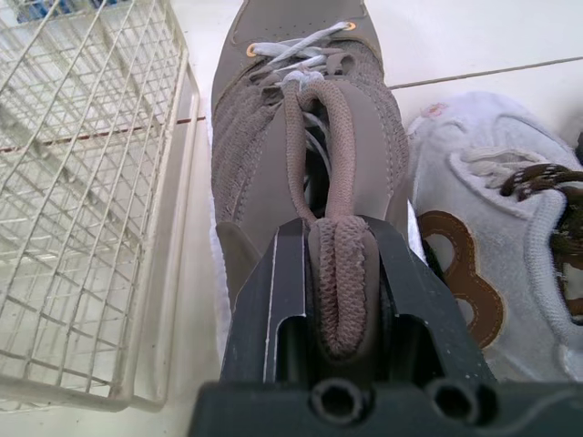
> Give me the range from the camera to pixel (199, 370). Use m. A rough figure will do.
About 0.16 m
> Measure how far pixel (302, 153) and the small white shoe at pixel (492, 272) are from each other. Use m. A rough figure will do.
About 0.07 m
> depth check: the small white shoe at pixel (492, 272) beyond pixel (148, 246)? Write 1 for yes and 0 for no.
0
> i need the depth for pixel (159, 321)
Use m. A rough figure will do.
About 0.17 m
